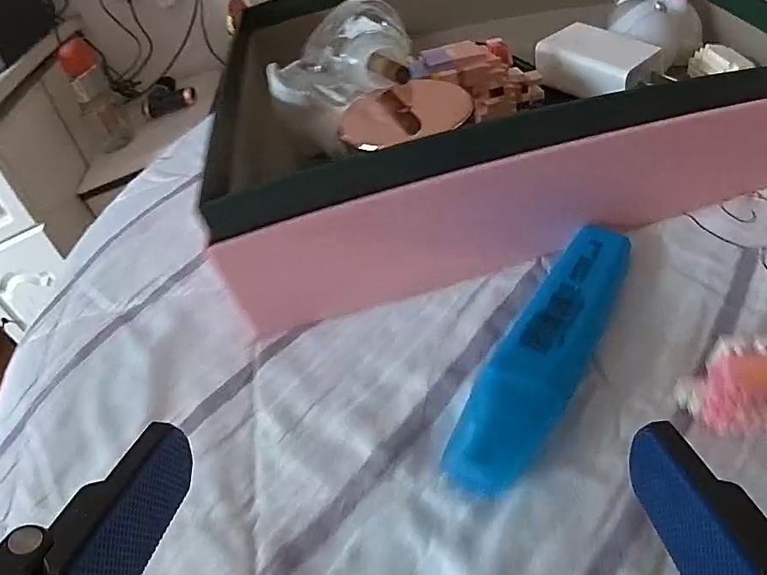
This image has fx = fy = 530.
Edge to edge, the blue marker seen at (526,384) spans 1.0 inches.
